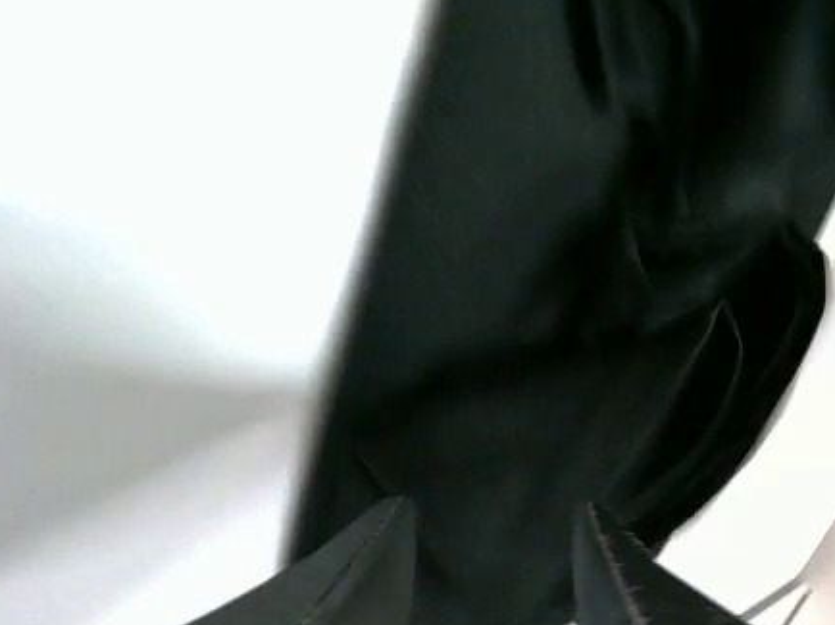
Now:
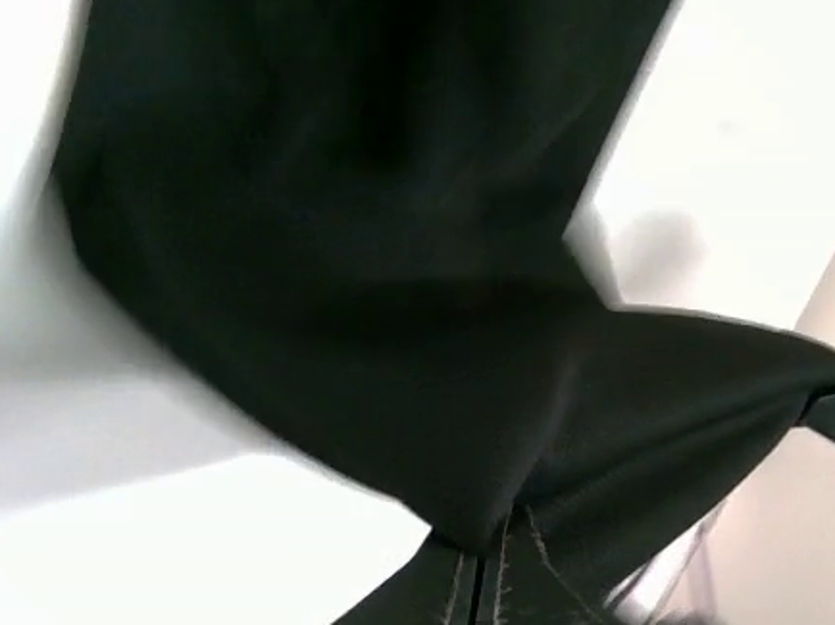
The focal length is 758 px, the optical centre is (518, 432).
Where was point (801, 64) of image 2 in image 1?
out of view
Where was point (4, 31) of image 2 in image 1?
[151, 587]
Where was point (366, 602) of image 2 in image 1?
on the gripper
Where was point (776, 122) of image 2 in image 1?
out of view
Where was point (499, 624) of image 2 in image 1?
on the gripper
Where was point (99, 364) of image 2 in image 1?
out of view
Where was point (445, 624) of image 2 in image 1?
on the gripper
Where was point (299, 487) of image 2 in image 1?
out of view
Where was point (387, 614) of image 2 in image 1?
on the gripper
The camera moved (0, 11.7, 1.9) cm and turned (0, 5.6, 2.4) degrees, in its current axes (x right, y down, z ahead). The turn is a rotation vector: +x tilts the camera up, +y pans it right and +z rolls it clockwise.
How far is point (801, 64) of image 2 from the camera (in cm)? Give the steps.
Match in image 1: out of view, so can't triangulate
Estimated depth ≈ 41.6 cm
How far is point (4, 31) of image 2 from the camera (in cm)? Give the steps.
Match in image 1: (151, 587)
Lens distortion: small
Without the rotation = (151, 587) rotated by (0, -5.6, -2.4) degrees = (62, 613)
Parallax in y = 613 - 31 = 582 px
Pixels from centre = 613 - 432 = 181 px
Depth = (focal length * move down - pixels from centre * move ahead) / parallax = (758 * 11.7 - 181 * 1.9) / 582 = (8868.6 - 343.9) / 582 = 8524.7 / 582 = 14.6 cm
